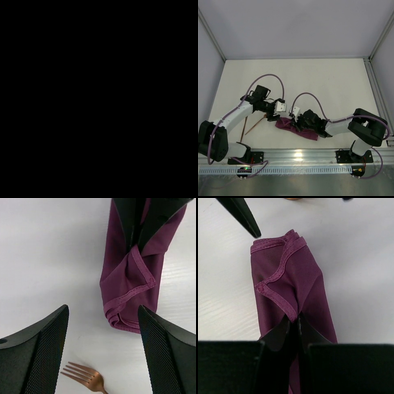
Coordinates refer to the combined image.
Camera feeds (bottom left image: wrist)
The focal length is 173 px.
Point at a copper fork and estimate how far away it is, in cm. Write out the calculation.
Location: (86, 376)
Edge pixels: (66, 365), (103, 386)
Size in pixels = sqrt((103 - 66)^2 + (386 - 365)^2) = 43 px
Actual size: about 5.8 cm
Depth = focal length * actual size / size in pixels = 173 * 5.8 / 43 = 23.3 cm
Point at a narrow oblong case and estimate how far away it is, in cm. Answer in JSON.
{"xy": [130, 284], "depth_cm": 17.8}
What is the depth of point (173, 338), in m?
0.082
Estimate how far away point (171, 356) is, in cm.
8.0
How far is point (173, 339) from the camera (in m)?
0.080
